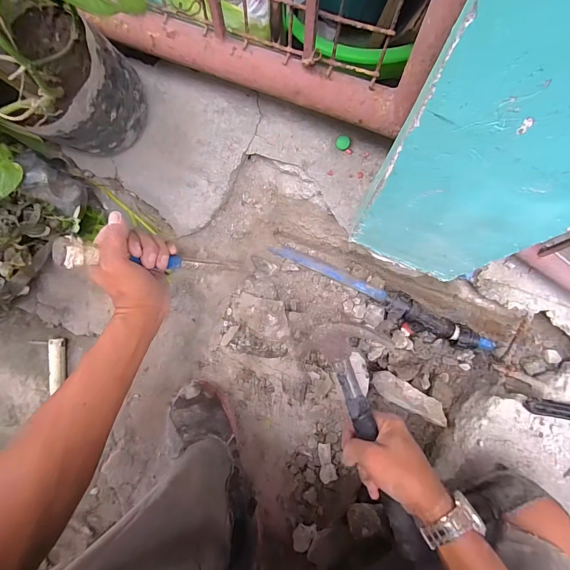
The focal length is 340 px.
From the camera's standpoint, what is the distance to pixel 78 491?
1.072ft

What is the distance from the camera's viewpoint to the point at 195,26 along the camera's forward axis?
1.374 ft

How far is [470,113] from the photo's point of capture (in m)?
0.235

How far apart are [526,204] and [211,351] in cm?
47.7

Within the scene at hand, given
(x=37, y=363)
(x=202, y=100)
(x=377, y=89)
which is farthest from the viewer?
(x=37, y=363)

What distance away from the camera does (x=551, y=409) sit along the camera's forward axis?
1.655ft

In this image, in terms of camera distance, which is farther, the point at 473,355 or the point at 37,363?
the point at 473,355

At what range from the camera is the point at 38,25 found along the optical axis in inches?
15.83

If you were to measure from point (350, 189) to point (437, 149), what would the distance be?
21.5 centimetres

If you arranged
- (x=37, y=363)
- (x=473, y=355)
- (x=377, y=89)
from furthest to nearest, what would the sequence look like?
(x=473, y=355), (x=37, y=363), (x=377, y=89)

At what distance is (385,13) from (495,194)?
289mm

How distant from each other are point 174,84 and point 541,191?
491 millimetres

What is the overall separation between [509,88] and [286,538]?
64.4 centimetres

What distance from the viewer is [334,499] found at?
1.820 feet

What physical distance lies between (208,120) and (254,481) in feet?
1.897

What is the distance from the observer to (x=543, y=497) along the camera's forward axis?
42.8 centimetres

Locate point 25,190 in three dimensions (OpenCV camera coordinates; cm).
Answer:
(-32.7, -11.9, 43.0)

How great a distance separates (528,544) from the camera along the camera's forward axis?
390 mm

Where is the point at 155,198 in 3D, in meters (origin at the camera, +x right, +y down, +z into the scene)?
(-0.202, -0.135, 0.533)

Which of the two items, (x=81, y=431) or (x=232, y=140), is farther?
(x=232, y=140)

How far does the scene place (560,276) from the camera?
1.533ft

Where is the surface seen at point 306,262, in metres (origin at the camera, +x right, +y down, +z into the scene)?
(0.038, -0.040, 0.617)

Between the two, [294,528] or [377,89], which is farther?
[294,528]
